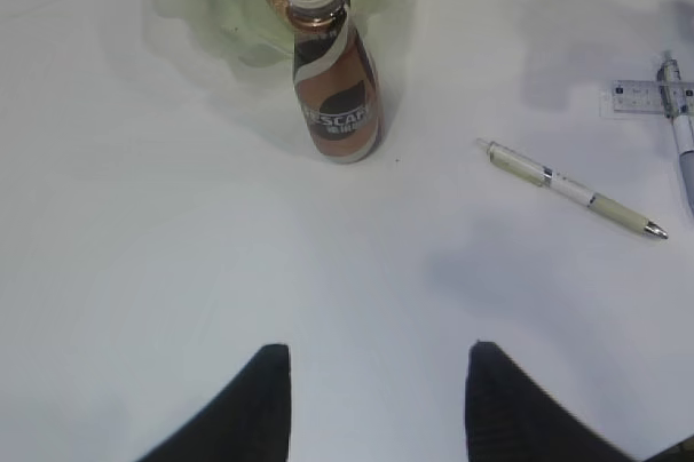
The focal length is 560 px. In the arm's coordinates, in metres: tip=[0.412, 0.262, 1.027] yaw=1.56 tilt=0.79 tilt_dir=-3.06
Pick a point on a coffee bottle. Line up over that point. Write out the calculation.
Coffee bottle: pixel (334, 76)
Where the gripper would land: (409, 451)
Offset right in the picture ≈ -0.039 m
Offset up in the picture ≈ 0.214 m
Picture right, in the arm's axes = (cos(yaw), sin(yaw)) = (cos(1.56), sin(1.56)) = (0.011, 1.000)
Picture up, in the arm's axes = (-sin(yaw), cos(yaw)) = (-1.000, 0.011)
Move = offset right × picture right + offset up × picture up = -0.039 × (0.011, 1.000) + 0.214 × (-1.000, 0.011) = (-0.214, -0.037) m
Goal = tip + move = (0.412, 0.262) + (-0.214, -0.037) = (0.198, 0.225) m
Length of the move = √((-0.214)² + (-0.037)²) = 0.217 m
Lined up to begin with (within 0.02 m)? 0.217 ≥ 0.02, so no
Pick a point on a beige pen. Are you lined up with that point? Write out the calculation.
Beige pen: pixel (510, 161)
Where the gripper would land: (409, 451)
Offset right in the picture ≈ 0.079 m
Offset up in the picture ≈ 0.200 m
Picture right, in the arm's axes = (cos(yaw), sin(yaw)) = (cos(1.56), sin(1.56)) = (0.011, 1.000)
Picture up, in the arm's axes = (-sin(yaw), cos(yaw)) = (-1.000, 0.011)
Move = offset right × picture right + offset up × picture up = 0.079 × (0.011, 1.000) + 0.200 × (-1.000, 0.011) = (-0.199, 0.081) m
Goal = tip + move = (0.412, 0.262) + (-0.199, 0.081) = (0.213, 0.343) m
Length of the move = √((-0.199)² + 0.081²) = 0.215 m
Lined up (within 0.02 m)? 0.215 ≥ 0.02, so no
